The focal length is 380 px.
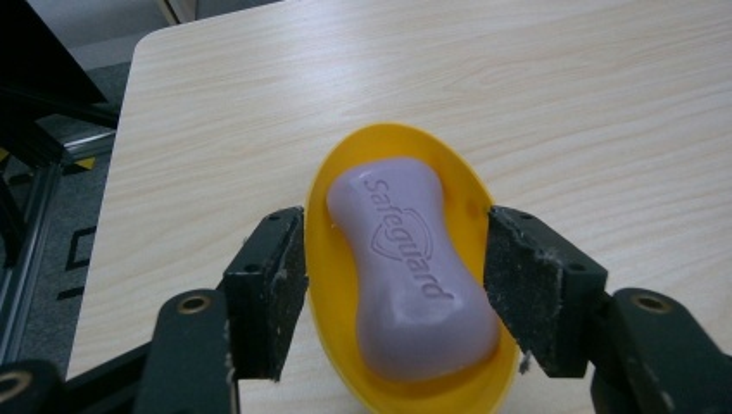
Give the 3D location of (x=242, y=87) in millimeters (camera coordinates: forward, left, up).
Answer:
(289, 95, 93)

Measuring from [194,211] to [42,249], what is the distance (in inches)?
40.68

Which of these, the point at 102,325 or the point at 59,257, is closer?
the point at 102,325

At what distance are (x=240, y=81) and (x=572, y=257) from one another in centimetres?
28.0

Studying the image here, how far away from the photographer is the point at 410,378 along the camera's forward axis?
12.6 centimetres

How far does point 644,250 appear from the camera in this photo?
19.2cm

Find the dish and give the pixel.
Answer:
(332, 283)

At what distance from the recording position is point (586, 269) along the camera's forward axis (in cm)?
7.0

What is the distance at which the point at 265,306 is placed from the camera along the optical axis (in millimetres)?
71

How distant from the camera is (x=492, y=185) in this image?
220 millimetres

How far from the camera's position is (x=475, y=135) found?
24.2 cm

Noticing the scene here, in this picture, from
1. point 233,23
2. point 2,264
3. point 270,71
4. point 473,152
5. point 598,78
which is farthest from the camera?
point 2,264

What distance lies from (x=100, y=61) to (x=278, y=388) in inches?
66.43

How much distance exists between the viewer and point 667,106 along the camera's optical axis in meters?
0.242

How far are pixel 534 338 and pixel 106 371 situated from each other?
0.266ft

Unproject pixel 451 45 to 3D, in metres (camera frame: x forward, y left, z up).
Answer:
(0.292, -0.067, 0.127)

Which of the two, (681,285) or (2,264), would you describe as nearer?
(681,285)

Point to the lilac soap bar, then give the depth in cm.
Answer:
[410,269], 13.2 cm

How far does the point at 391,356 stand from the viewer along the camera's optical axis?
4.88 inches
